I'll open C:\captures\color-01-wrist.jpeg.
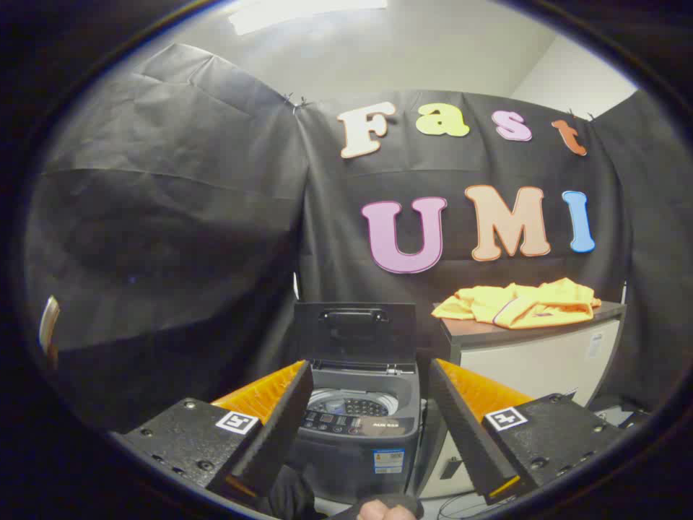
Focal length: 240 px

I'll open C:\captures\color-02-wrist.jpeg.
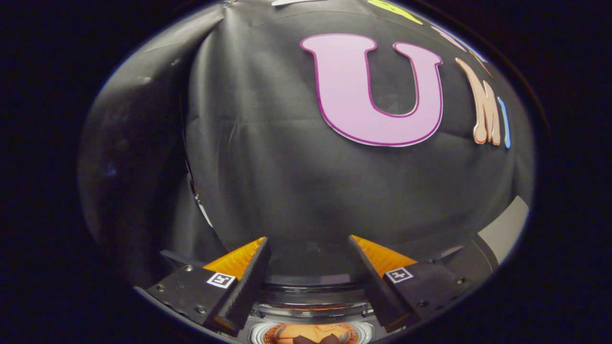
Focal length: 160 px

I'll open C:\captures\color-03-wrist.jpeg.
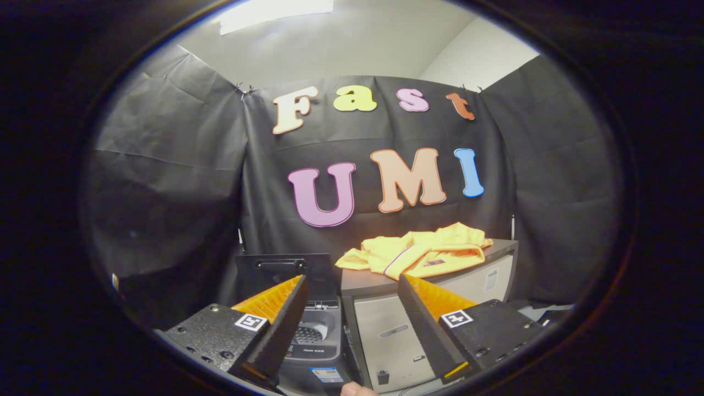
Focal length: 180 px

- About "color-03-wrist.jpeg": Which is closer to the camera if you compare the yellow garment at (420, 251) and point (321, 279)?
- the yellow garment at (420, 251)
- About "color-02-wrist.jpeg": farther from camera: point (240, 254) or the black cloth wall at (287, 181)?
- the black cloth wall at (287, 181)
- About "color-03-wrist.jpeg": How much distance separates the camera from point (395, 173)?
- 744mm
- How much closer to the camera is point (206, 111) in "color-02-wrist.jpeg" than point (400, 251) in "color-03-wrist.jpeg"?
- 142mm
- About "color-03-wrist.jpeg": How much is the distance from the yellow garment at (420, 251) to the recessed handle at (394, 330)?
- 183mm
